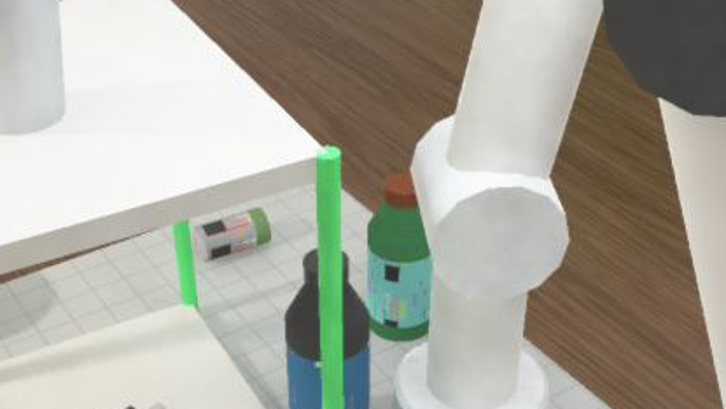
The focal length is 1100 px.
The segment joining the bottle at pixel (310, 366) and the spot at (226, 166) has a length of 217 millimeters.
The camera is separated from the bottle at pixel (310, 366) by 726 millimeters.
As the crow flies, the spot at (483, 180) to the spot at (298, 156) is 138 millimeters.
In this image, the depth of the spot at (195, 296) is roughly 891 millimeters.
